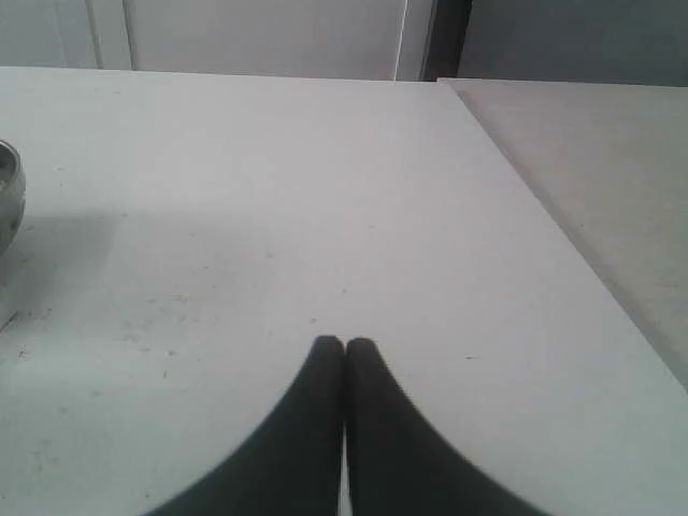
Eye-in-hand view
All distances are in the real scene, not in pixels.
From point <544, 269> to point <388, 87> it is 0.41 meters.
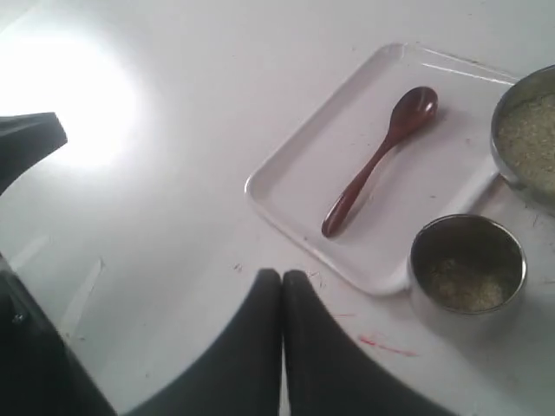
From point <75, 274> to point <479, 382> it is 0.41 meters.
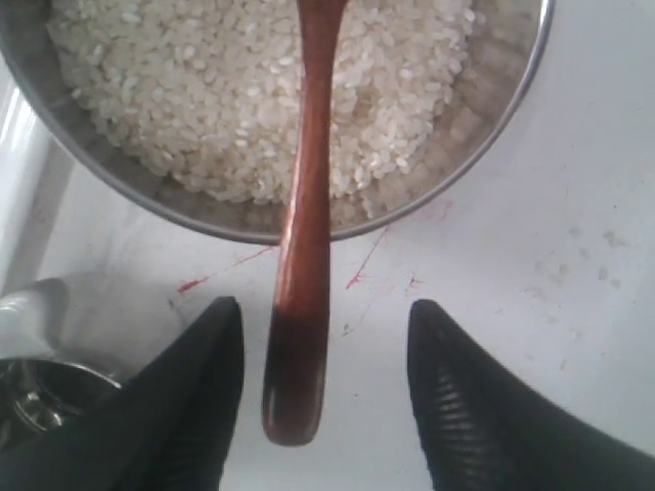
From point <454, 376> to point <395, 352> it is 0.12 meters.
